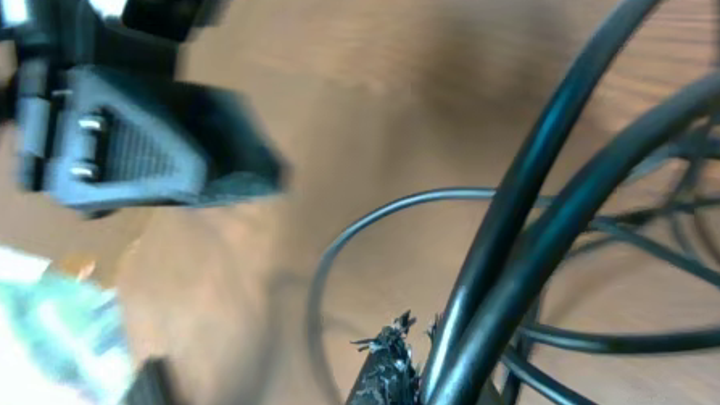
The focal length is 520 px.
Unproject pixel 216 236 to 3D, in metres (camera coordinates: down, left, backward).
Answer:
(0.042, 0.180, -0.685)

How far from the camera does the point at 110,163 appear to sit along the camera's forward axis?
0.230 metres

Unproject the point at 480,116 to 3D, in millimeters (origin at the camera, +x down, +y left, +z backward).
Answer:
(-65, -93, -391)

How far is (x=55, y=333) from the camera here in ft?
3.150

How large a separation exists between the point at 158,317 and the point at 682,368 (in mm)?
647

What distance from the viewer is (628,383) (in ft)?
0.778

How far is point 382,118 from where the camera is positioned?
496 millimetres

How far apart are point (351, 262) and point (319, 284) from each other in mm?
43

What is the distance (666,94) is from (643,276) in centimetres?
10.7

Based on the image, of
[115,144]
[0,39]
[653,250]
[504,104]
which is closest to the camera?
[115,144]

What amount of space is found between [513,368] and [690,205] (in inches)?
4.82

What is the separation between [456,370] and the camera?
70 millimetres

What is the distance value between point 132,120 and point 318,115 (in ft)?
1.269

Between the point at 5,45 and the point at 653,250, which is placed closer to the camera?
the point at 653,250

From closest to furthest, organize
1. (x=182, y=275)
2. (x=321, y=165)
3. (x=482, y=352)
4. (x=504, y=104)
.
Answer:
(x=482, y=352), (x=504, y=104), (x=321, y=165), (x=182, y=275)

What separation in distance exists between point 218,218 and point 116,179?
0.484 metres

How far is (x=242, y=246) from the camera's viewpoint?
61.5cm

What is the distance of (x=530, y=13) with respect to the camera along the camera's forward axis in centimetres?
39.3

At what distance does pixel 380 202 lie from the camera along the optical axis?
44.3 centimetres

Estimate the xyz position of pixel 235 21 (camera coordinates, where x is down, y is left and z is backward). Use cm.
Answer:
(-31.3, 21.3, -91.7)

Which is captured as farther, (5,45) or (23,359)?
(23,359)

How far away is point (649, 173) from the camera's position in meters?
0.268

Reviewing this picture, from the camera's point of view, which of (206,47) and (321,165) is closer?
(321,165)
